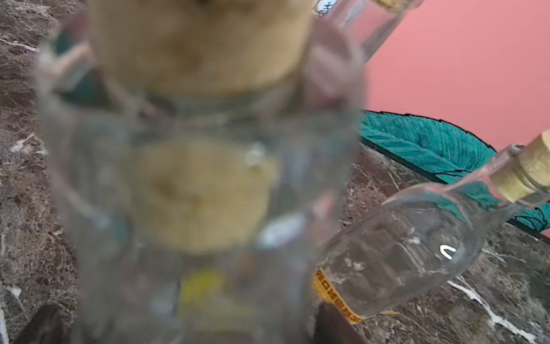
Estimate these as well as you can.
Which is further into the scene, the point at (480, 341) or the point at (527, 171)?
The point at (480, 341)
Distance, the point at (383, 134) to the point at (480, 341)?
24.8 cm
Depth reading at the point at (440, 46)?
54.0 cm
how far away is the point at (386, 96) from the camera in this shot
60.4 cm
